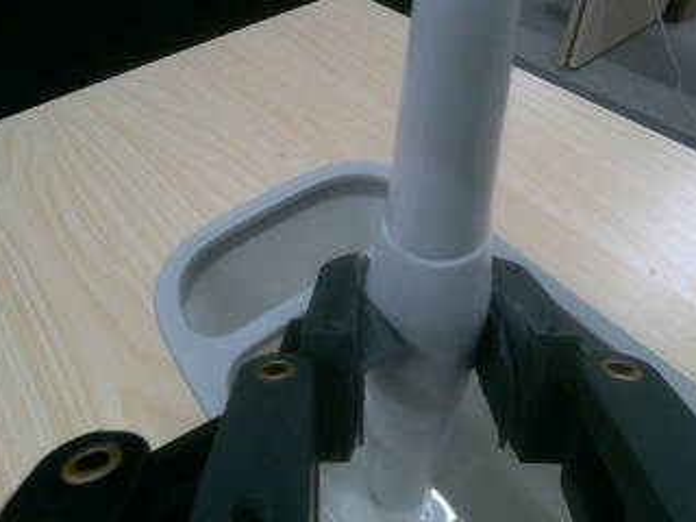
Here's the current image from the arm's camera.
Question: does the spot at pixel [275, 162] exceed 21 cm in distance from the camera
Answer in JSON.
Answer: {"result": true}

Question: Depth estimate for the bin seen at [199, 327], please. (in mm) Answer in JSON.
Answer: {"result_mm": 115}

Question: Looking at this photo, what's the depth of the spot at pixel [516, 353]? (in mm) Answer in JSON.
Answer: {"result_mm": 77}

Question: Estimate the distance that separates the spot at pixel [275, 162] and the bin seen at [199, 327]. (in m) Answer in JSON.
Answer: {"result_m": 0.217}

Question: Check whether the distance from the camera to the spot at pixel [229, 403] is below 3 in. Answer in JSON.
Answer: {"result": true}

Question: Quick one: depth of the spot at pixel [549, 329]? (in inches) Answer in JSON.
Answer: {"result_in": 2.9}

